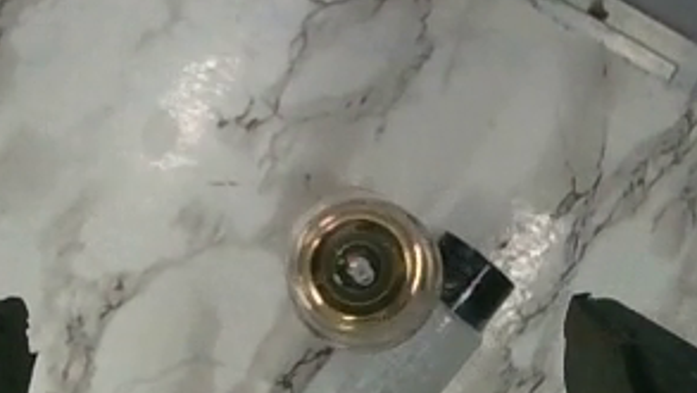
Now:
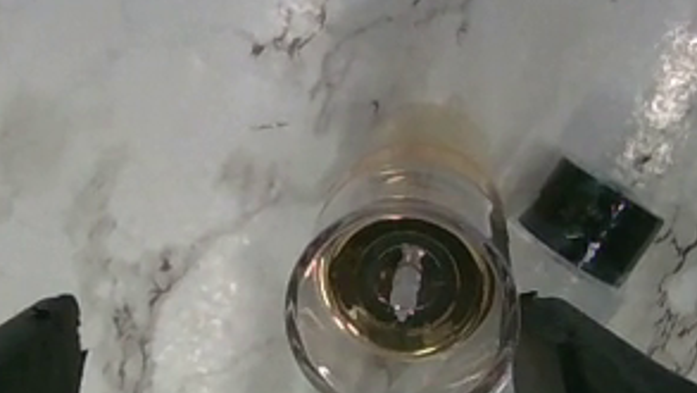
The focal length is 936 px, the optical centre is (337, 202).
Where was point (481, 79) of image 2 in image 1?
[390, 169]
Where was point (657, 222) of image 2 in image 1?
[512, 288]
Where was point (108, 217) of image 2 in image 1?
[78, 240]
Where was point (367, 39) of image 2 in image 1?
[308, 127]
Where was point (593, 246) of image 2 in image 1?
[464, 295]
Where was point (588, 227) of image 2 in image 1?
[462, 280]
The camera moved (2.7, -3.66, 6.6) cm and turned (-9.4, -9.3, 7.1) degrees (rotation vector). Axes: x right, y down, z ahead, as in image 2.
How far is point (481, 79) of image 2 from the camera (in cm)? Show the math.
Match in image 1: (390, 169)
Lens distortion: small
With the camera's turn undone = (390, 169) rotated by (9.4, 9.3, -7.1) degrees = (533, -6)
Parallax in y = -6 - 79 = -85 px
Pixels from centre = -6 - 202 = -208 px
Depth = (focal length · move down - pixels from centre · move ahead) / parallax = (936 · (-3.66) - (-208) · 6.6) / (-85) = (-3425.76 - (-1372.8)) / (-85) = -2052.96 / (-85) = 24.2 cm
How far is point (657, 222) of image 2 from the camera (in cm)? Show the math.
Match in image 1: (512, 288)
Lens distortion: small
With the camera's turn undone = (512, 288) rotated by (9.4, 9.3, -7.1) degrees = (676, 101)
Parallax in y = 101 - 222 = -121 px
Pixels from centre = 101 - 202 = -101 px
Depth = (focal length · move down - pixels from centre · move ahead) / parallax = (936 · (-3.66) - (-101) · 6.6) / (-121) = (-3425.76 - (-666.6)) / (-121) = -2759.16 / (-121) = 22.8 cm
